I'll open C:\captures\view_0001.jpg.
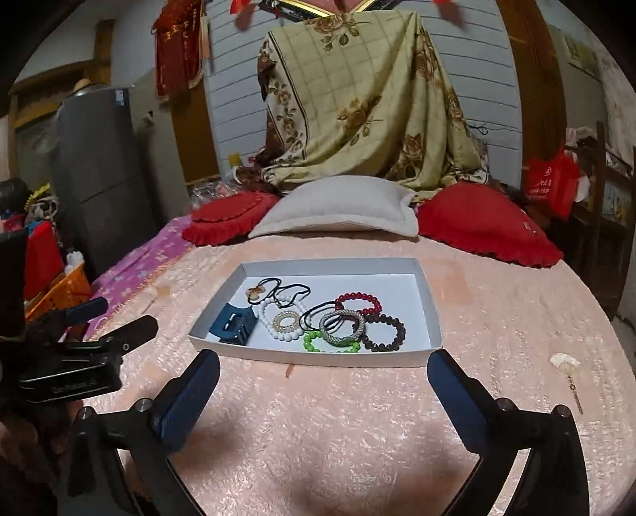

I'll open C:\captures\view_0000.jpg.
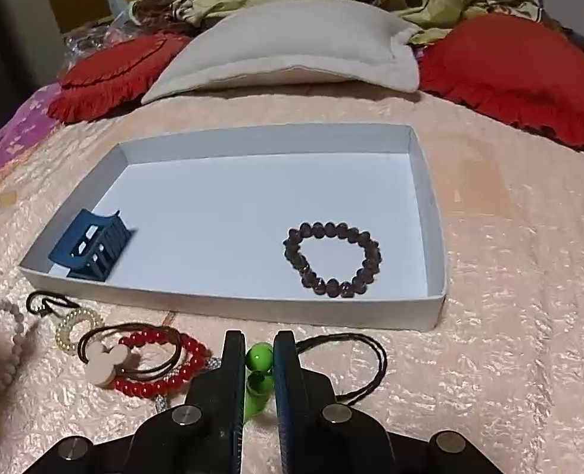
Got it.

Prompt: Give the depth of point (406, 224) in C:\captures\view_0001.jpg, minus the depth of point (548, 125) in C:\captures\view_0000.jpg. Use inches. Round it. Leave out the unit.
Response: 6

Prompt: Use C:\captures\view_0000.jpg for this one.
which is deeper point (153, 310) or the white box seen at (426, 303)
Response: point (153, 310)

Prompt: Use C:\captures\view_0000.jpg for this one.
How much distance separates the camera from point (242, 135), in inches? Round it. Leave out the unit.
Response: 15

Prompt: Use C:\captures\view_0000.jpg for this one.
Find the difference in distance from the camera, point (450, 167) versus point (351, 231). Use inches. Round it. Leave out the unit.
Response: 2

